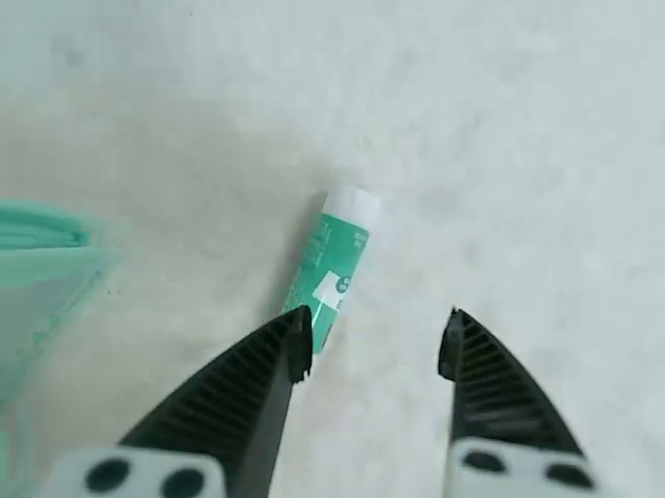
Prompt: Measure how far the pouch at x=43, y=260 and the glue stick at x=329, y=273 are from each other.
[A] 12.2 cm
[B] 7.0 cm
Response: [A] 12.2 cm

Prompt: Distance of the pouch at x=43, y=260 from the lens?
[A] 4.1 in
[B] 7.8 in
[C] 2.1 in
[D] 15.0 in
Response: [B] 7.8 in

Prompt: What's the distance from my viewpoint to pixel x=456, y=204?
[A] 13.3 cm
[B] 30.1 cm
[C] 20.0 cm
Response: [C] 20.0 cm

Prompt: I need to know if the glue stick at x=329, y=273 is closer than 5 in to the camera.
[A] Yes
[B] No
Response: [B] No

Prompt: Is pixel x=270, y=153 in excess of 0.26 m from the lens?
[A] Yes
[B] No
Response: [B] No

